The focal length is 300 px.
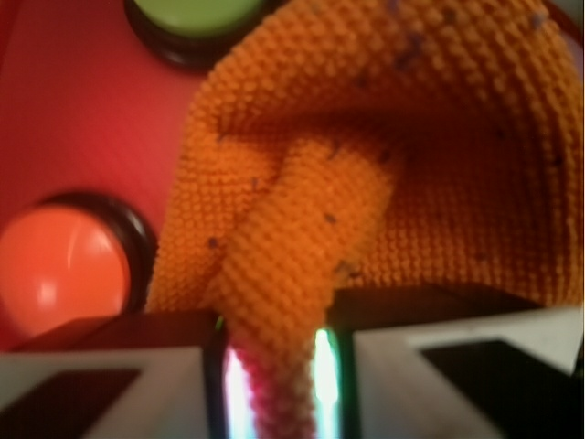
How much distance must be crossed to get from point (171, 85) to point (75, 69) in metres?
0.057

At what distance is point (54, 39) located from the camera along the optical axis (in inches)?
6.26

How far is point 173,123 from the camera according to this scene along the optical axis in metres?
0.164

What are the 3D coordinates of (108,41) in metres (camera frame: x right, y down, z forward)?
(-0.095, -0.102, 0.159)

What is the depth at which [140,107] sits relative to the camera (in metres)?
0.163

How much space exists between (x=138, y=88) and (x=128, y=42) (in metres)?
0.026

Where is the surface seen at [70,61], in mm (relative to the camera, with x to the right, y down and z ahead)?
(-118, -92, 160)

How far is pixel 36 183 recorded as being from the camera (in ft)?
0.539

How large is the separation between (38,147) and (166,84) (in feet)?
0.272

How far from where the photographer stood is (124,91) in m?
0.162

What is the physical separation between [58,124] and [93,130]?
2.2 centimetres

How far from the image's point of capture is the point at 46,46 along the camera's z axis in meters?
0.159

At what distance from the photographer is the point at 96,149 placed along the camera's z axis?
0.164m

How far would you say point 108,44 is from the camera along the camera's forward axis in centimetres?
15.9

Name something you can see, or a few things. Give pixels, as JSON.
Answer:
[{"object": "cloth", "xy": [366, 175]}]
